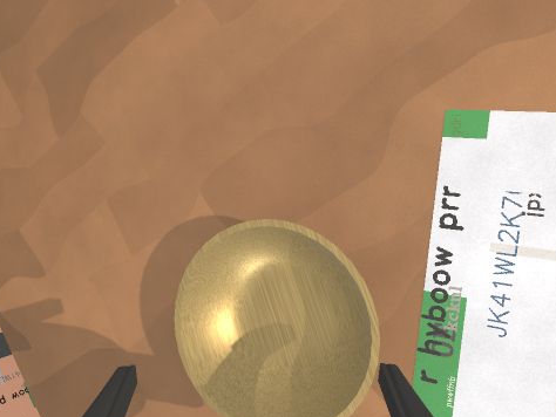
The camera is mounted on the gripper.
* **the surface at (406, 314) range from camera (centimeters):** 18.7
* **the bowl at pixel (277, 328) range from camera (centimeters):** 20.4
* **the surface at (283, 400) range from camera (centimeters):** 19.1
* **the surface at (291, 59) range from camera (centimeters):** 20.6
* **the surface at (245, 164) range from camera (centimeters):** 21.4
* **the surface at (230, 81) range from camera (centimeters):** 21.7
